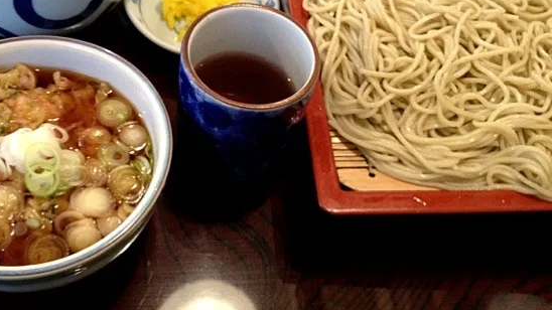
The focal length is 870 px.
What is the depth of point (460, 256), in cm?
49.0
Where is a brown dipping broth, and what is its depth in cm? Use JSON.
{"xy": [245, 78], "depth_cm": 49.6}
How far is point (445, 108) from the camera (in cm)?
53.6
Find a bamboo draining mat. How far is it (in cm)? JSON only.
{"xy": [354, 156], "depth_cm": 51.5}
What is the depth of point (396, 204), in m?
0.466
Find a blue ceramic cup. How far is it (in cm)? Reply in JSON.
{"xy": [239, 119], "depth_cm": 43.8}
